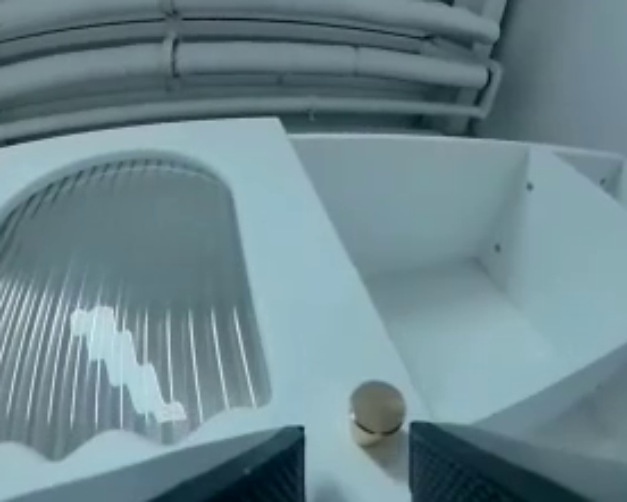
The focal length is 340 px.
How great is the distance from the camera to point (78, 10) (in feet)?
2.058

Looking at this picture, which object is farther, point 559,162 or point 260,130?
point 559,162

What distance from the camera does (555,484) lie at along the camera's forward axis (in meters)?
0.049

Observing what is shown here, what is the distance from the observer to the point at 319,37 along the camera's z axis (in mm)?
1160

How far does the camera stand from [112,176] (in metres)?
0.232

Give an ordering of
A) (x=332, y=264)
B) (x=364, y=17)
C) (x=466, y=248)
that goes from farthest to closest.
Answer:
(x=364, y=17) → (x=466, y=248) → (x=332, y=264)

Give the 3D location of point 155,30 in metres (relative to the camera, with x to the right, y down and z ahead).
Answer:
(-0.535, -0.729, 0.994)

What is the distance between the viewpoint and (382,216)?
1.543ft

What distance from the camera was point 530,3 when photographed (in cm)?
95.6

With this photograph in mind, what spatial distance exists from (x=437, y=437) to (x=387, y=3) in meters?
1.019

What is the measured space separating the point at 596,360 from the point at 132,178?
13.50 inches

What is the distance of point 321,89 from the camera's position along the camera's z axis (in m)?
0.976

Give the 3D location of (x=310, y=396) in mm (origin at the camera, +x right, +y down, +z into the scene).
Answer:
(-2, 55, 124)

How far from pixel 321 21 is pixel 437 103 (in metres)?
0.526

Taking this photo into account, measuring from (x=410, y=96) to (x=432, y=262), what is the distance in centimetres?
76.1

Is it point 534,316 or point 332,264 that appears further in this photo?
point 534,316

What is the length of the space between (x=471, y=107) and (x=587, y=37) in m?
0.459

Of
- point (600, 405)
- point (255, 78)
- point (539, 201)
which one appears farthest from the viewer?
point (255, 78)

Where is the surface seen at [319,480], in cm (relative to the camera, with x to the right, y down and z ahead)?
(0.1, 9.0, 11.9)

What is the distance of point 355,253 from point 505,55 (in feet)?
3.990

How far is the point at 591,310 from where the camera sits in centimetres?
39.1

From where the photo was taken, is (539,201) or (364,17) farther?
(364,17)

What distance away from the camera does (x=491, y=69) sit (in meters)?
1.006
